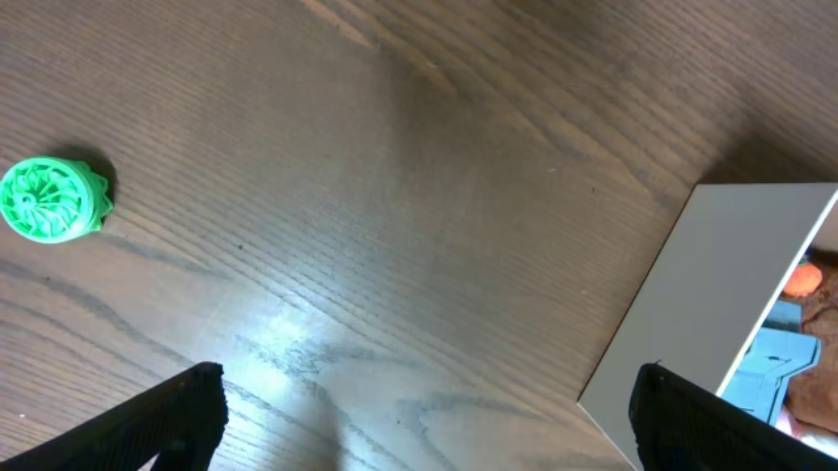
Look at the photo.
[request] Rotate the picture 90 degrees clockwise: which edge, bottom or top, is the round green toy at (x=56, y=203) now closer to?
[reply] Top
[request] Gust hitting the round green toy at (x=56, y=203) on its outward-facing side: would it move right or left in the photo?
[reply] Right
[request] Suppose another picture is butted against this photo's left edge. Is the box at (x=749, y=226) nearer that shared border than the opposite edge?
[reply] No
